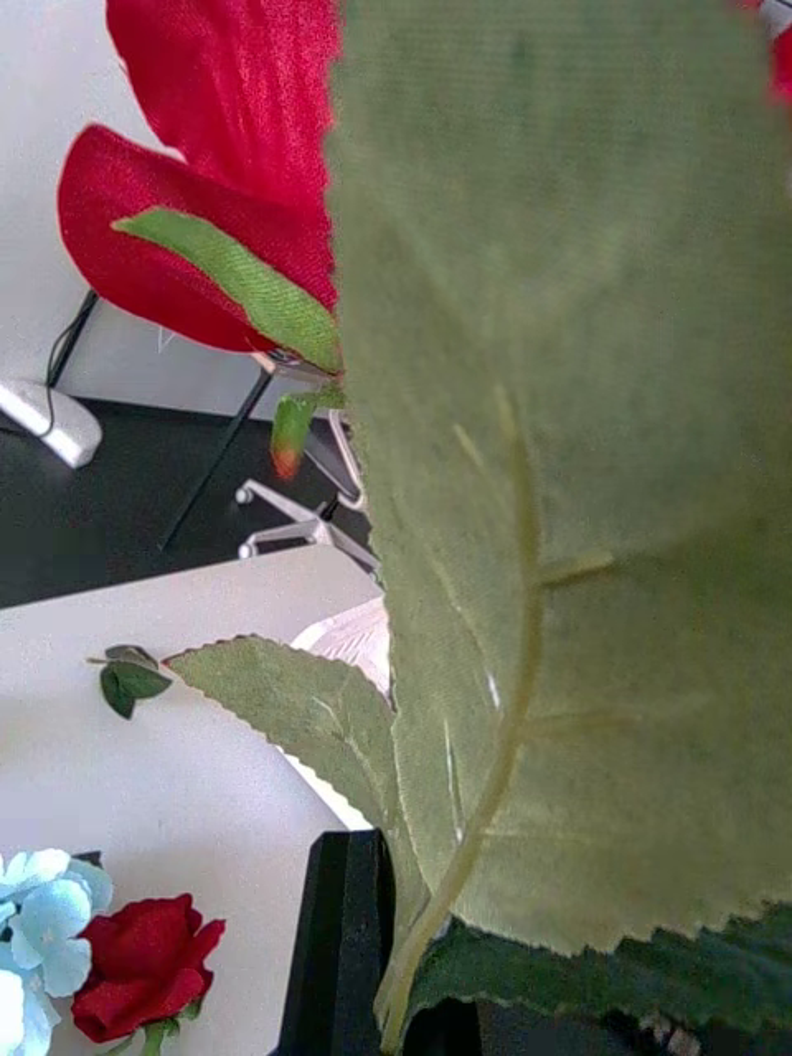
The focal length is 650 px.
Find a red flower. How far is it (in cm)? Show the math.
Position in the image: (152, 959)
Edge pixels: (123, 910), (167, 1017)
Span in the image = sqrt((167 - 123)**2 + (1017 - 910)**2) = 116 px
Real span ~ 6.4 cm
Depth = focal length * real span / span in the image = 650 * 6.4 / 116 = 35.9 cm
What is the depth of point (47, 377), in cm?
227.0
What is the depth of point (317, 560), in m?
1.020
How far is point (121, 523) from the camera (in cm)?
211.9
